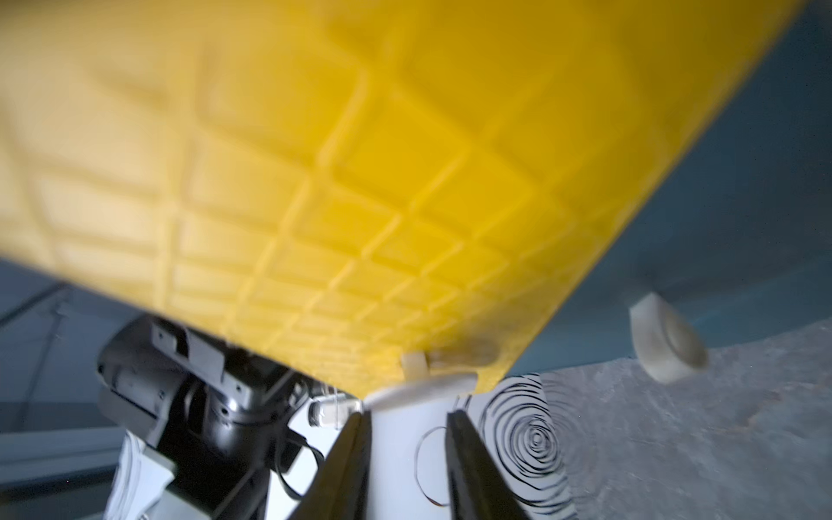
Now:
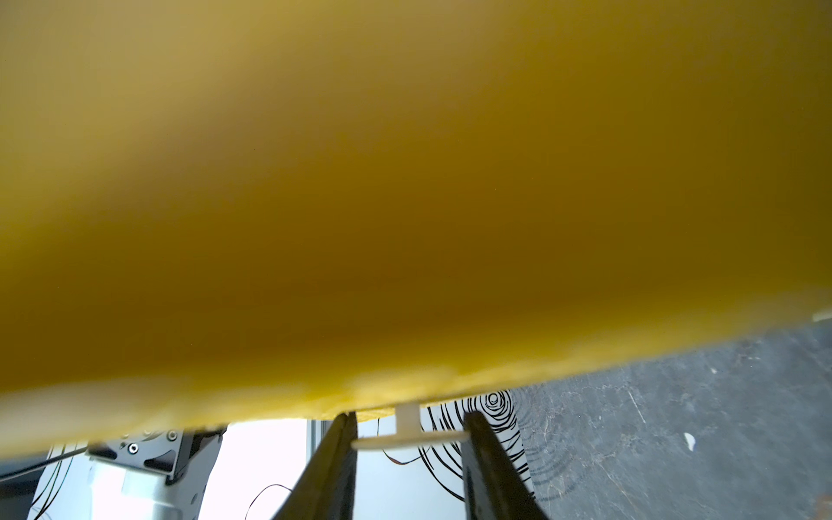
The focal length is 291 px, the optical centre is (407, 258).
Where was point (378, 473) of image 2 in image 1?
[417, 514]
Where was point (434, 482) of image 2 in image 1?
out of view
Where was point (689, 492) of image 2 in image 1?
out of view
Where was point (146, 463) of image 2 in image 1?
out of view
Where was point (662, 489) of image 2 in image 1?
out of view
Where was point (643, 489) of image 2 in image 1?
out of view
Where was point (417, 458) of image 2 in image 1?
hidden
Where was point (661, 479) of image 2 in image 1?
out of view
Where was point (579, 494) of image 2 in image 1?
out of view
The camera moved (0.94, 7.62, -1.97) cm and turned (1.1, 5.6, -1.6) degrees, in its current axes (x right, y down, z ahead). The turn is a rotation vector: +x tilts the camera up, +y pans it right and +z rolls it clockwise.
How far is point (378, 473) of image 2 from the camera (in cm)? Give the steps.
In image 1: (417, 514)
Lens distortion: small, but non-square pixels can throw off triangulation
Depth: about 56.0 cm
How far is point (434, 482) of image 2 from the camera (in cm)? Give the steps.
In image 1: out of view, so can't triangulate
Depth: about 55.2 cm
